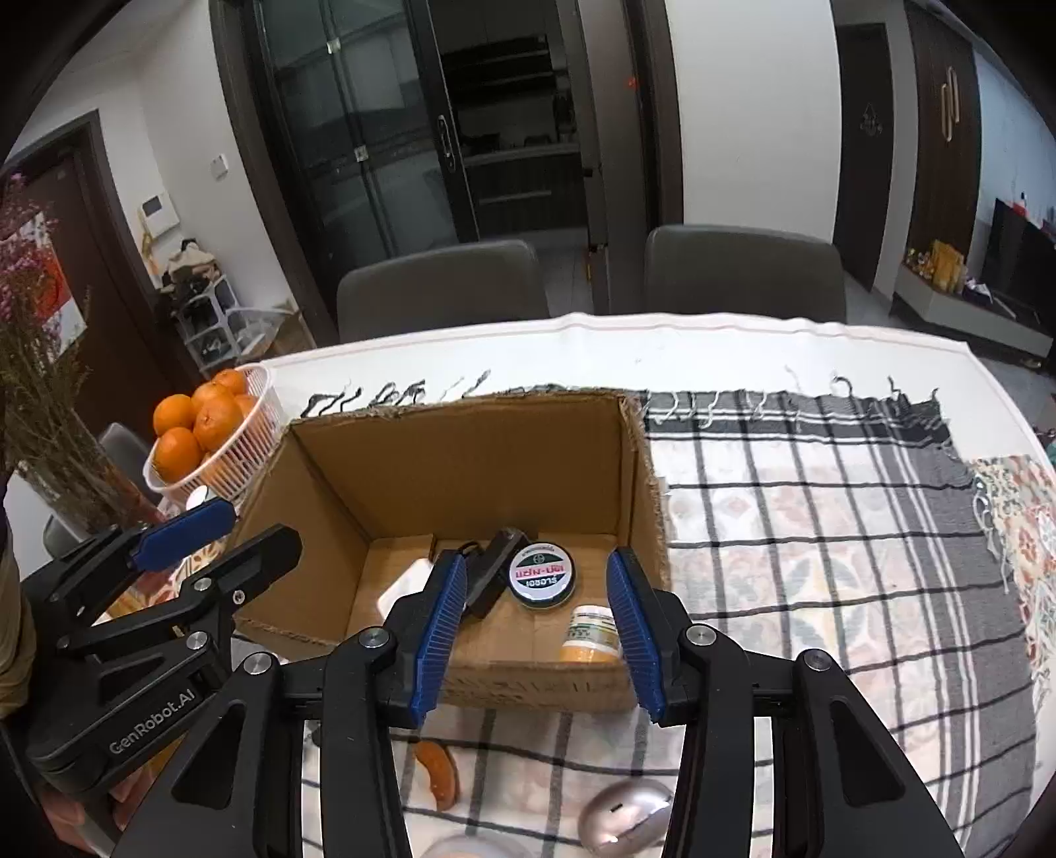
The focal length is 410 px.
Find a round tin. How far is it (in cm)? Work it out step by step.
Position in the image: (543, 575)
Endpoints: (507, 576), (575, 576)
Size in pixels = 575 - 507 = 68 px
Real size ~ 4.7 cm
Distance from the camera = focal length * real size / size in pixels = 410 * 4.7 / 68 = 28.3 cm
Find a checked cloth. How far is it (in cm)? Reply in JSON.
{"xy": [825, 528], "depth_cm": 28.5}
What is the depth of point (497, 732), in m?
0.23
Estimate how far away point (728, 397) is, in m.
0.41
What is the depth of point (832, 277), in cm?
50.0
